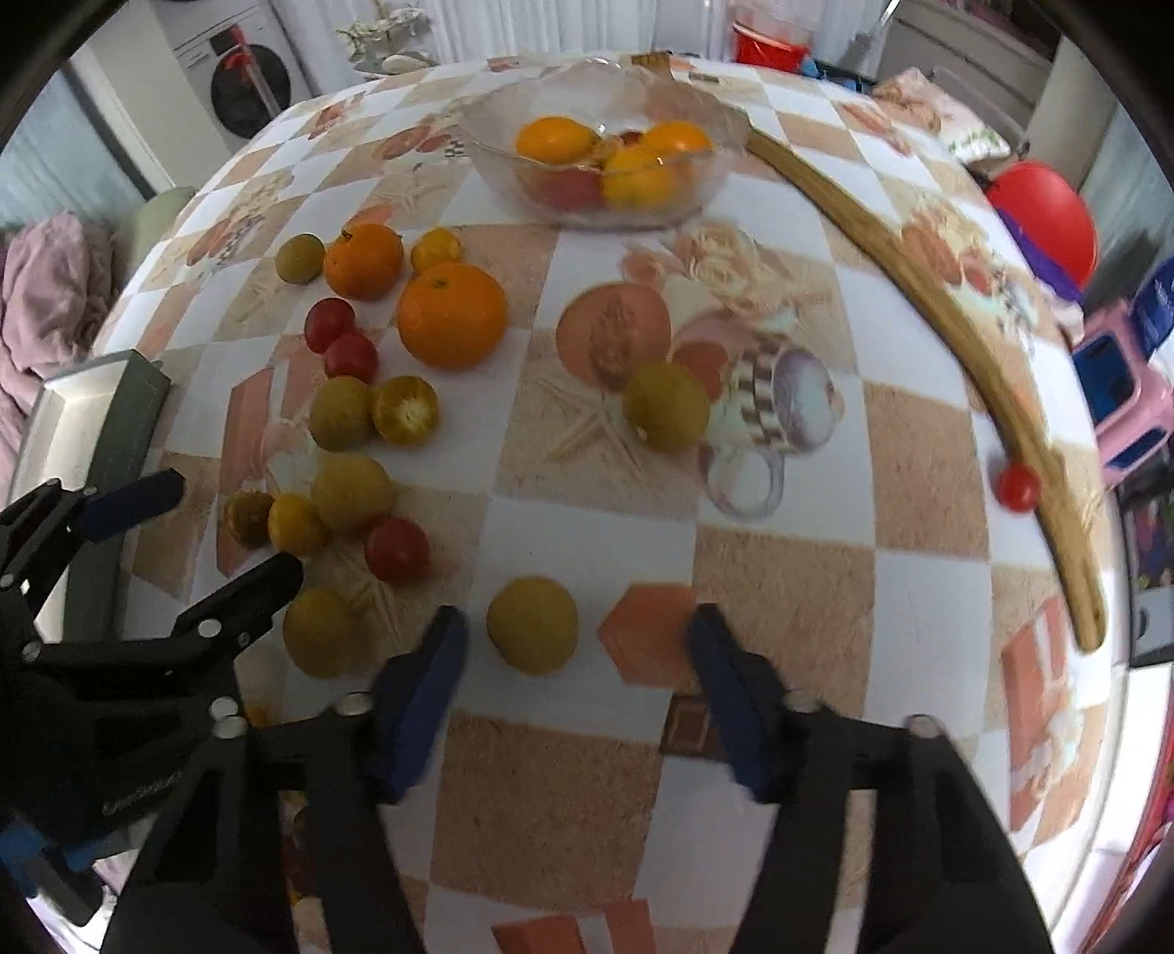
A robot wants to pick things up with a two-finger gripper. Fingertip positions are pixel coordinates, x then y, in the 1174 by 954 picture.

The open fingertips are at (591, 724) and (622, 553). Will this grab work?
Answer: No

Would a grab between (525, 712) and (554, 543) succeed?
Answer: Yes

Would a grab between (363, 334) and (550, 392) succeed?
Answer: No

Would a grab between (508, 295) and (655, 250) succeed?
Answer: No

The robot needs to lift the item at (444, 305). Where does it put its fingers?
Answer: [[384, 369], [536, 298]]

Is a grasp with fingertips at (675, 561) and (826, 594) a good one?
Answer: No

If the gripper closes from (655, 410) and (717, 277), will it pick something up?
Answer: No

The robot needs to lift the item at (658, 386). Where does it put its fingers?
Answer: [[589, 404], [737, 441]]

